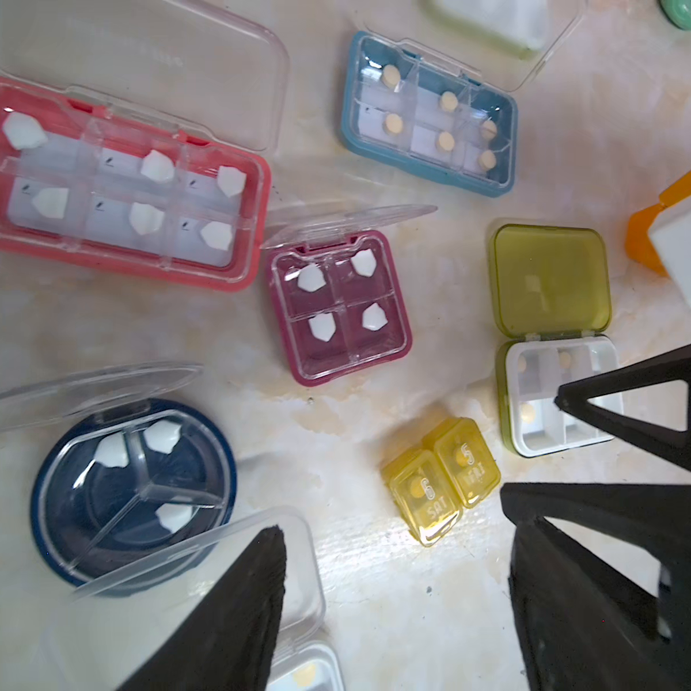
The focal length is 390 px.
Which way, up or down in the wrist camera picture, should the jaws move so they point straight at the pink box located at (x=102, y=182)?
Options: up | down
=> up
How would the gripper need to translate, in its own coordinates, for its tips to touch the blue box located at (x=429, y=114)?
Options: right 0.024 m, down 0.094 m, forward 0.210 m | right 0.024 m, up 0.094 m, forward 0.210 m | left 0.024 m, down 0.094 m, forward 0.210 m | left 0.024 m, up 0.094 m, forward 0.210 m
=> right 0.024 m, up 0.094 m, forward 0.210 m
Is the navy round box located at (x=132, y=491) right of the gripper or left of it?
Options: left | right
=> left
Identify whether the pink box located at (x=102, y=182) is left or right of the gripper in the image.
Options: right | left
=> left
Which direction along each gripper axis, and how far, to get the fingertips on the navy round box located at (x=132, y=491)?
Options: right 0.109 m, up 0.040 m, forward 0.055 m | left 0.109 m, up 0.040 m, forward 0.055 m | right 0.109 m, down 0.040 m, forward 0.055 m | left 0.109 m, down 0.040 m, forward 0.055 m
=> left 0.109 m, down 0.040 m, forward 0.055 m
